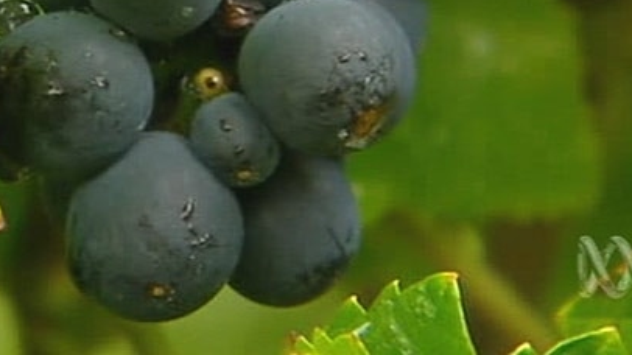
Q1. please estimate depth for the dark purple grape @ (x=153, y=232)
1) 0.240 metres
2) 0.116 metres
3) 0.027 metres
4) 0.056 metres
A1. 1

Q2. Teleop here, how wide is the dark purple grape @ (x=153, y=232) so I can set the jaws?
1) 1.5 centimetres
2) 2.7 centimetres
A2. 1

